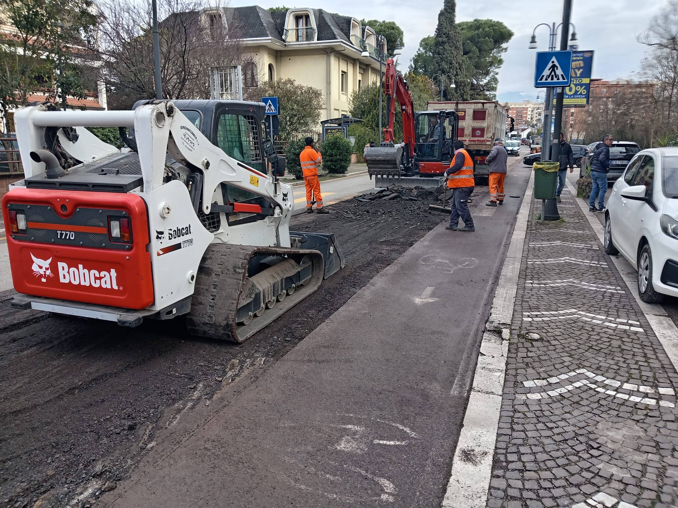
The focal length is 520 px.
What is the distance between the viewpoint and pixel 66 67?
1678 centimetres

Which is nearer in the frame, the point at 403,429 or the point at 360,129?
the point at 403,429

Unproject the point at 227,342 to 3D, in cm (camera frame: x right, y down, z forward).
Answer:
(-107, 85, 497)

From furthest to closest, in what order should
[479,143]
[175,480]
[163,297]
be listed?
[479,143] > [163,297] > [175,480]

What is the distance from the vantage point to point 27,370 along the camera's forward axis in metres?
4.38

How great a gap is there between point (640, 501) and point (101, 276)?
4001 millimetres

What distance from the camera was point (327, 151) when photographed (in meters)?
26.9

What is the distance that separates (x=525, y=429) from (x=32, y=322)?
195 inches

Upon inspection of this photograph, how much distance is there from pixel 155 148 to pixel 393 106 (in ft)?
44.8

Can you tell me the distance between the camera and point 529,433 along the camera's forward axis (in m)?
3.54

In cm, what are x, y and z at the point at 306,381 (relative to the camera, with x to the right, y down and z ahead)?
(-26, 105, 428)

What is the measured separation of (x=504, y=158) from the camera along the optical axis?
47.1 ft

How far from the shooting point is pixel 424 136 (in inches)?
716

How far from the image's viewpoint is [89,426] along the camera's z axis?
3.57 metres

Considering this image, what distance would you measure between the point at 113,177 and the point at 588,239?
8.46m

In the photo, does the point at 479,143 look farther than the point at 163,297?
Yes

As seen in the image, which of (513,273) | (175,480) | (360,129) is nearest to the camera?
(175,480)

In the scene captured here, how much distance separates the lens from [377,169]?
56.6ft

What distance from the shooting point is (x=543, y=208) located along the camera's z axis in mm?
11828

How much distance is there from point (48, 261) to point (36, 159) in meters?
0.95

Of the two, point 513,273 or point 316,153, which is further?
point 316,153

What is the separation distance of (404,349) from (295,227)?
6696 millimetres

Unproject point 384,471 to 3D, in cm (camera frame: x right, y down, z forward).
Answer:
(27, 131, 312)
